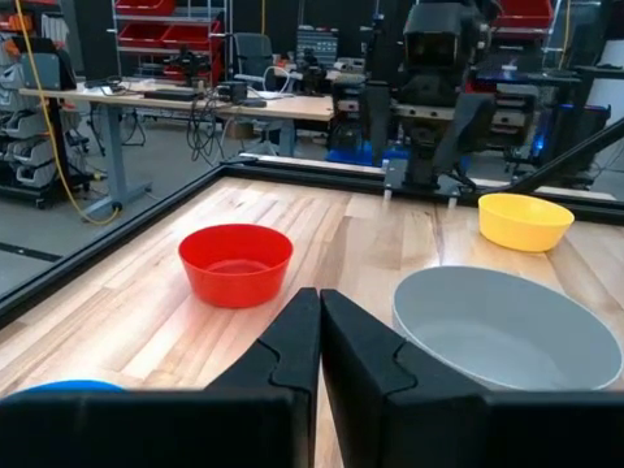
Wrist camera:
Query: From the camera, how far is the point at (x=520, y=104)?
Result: Roughly 39.3 centimetres from the viewpoint.
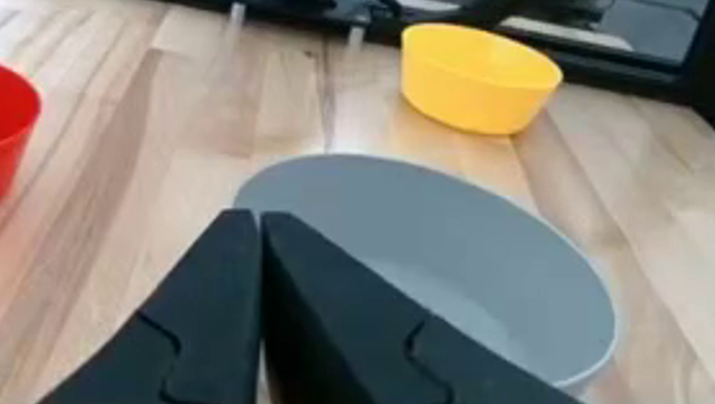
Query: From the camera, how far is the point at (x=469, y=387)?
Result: Roughly 6.7 centimetres from the viewpoint.
